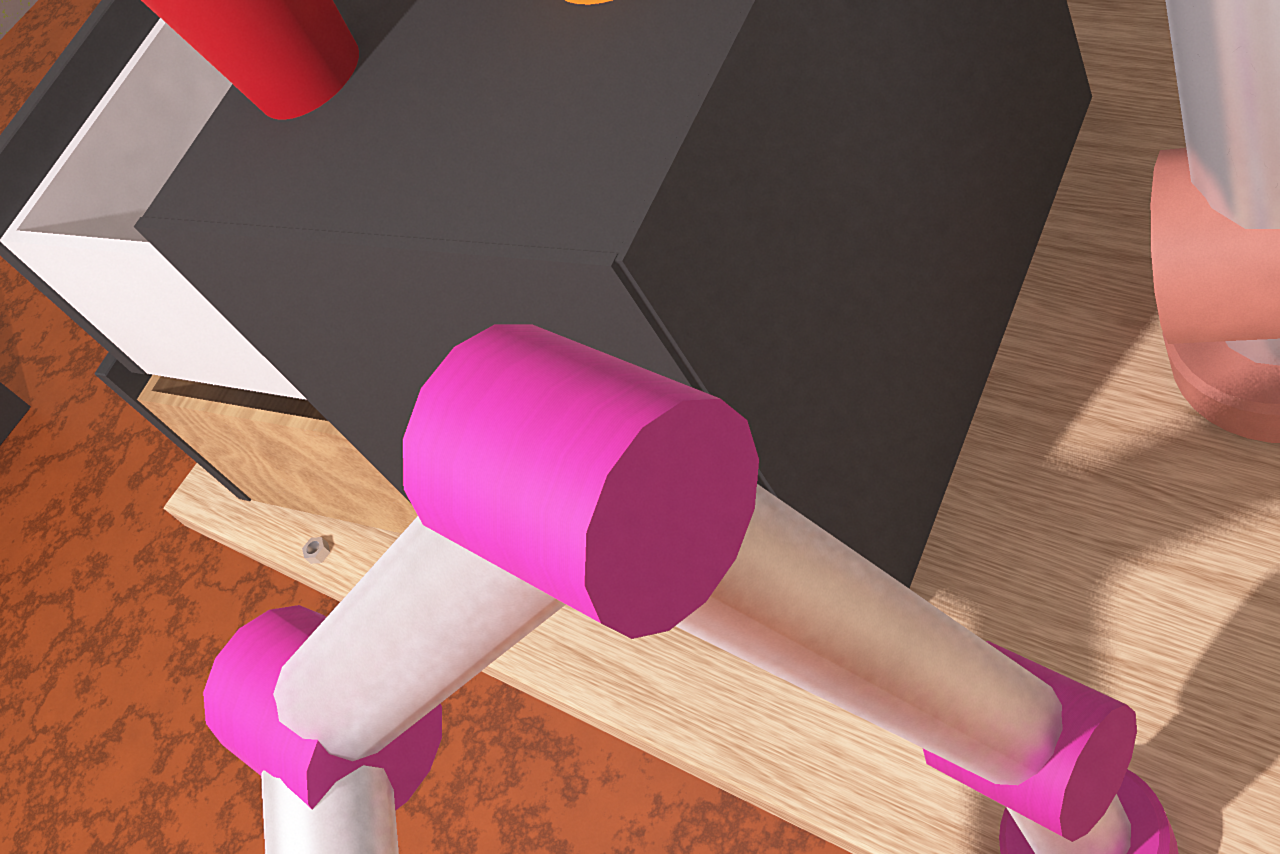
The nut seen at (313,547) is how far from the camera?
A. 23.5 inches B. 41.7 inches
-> B. 41.7 inches
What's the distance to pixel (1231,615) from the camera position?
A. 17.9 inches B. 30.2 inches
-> B. 30.2 inches
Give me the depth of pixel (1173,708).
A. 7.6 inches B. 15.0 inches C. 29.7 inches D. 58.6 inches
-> C. 29.7 inches
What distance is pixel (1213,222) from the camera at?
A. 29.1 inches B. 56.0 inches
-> A. 29.1 inches
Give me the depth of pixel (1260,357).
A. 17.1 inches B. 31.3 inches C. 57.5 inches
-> B. 31.3 inches
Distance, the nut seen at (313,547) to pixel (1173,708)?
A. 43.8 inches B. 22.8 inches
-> B. 22.8 inches
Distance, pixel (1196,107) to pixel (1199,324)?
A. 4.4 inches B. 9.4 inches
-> A. 4.4 inches
